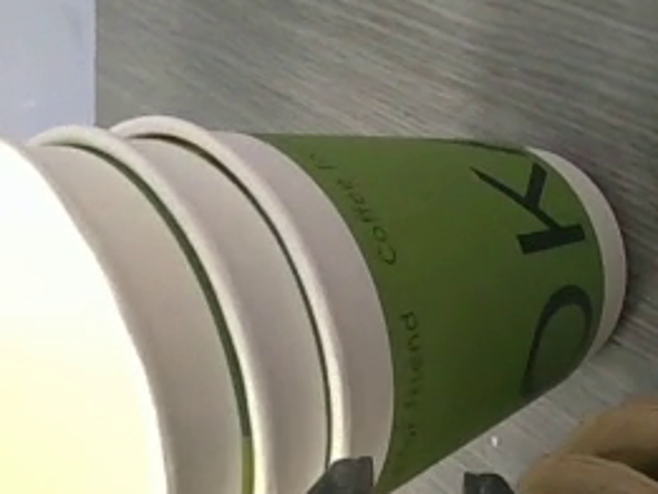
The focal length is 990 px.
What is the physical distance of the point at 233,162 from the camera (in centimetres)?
16.6

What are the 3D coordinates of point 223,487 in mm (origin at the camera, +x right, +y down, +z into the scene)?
(-16, 36, 145)

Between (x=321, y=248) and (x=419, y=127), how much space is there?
0.146m

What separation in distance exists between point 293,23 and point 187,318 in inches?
8.67

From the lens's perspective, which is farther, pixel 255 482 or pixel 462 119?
pixel 462 119

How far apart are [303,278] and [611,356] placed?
12.0 cm

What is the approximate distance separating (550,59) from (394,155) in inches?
2.96

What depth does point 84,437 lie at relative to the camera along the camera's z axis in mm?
155

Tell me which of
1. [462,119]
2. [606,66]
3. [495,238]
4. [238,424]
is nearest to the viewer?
[238,424]

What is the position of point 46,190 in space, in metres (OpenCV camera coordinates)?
(-0.040, -0.008, 0.147)

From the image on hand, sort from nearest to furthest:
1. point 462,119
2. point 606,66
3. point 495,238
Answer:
1. point 495,238
2. point 606,66
3. point 462,119

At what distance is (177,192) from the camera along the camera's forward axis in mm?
154

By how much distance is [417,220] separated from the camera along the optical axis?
182 mm

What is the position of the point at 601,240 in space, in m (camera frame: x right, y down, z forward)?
(0.063, -0.001, 0.226)

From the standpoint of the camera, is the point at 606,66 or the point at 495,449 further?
the point at 495,449

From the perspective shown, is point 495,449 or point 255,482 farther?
point 495,449

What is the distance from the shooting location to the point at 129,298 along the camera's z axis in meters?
0.140

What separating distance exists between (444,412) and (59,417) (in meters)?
0.069

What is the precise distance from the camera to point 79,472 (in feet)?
0.521

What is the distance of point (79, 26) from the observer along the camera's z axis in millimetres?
555

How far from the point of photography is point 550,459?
6.39 inches

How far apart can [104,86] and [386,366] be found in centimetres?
35.0

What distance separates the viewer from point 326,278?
0.157 meters
